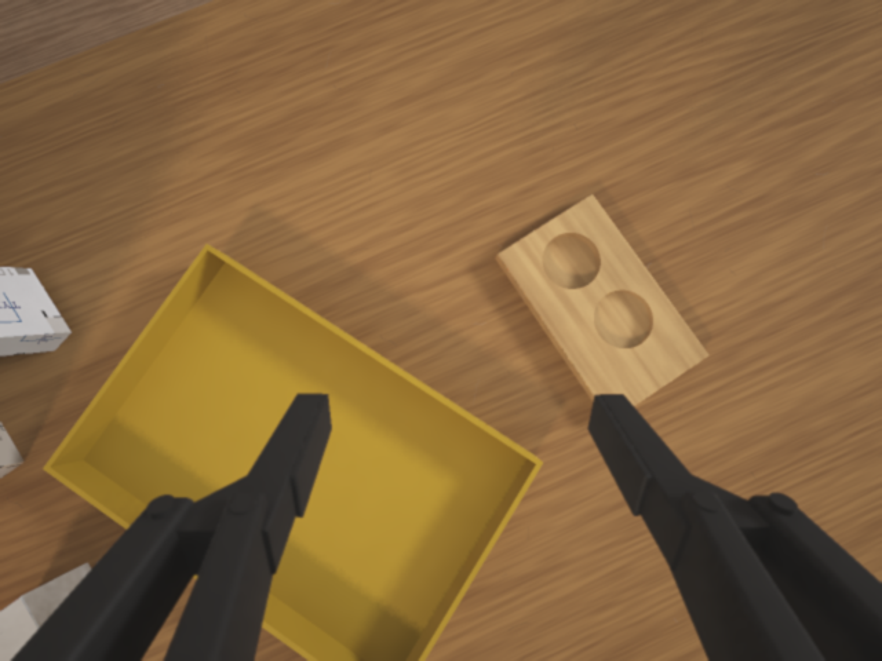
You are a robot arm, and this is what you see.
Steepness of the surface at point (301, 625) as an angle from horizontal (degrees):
89°
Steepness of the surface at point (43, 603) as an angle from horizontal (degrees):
90°
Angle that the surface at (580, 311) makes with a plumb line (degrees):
90°
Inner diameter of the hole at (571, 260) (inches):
1.2 in
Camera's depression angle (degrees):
83°
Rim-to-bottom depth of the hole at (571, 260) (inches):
0.3 in
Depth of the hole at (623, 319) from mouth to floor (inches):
0.2 in
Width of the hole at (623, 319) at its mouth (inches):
1.2 in
